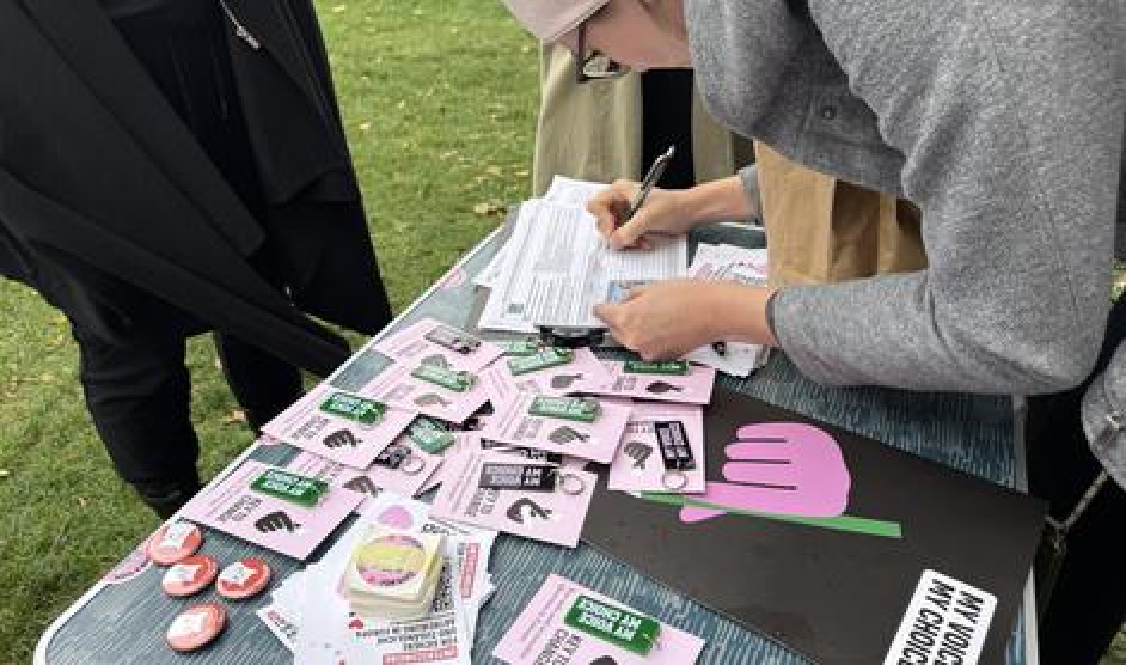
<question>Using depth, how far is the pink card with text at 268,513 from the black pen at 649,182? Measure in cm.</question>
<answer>62.7 centimeters</answer>
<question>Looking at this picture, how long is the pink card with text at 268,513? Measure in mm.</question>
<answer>135 millimeters</answer>
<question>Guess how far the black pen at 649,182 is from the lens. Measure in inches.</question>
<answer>61.7 inches</answer>
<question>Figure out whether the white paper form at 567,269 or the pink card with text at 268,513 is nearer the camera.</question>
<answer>the pink card with text</answer>
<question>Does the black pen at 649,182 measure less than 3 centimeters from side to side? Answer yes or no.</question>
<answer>yes</answer>
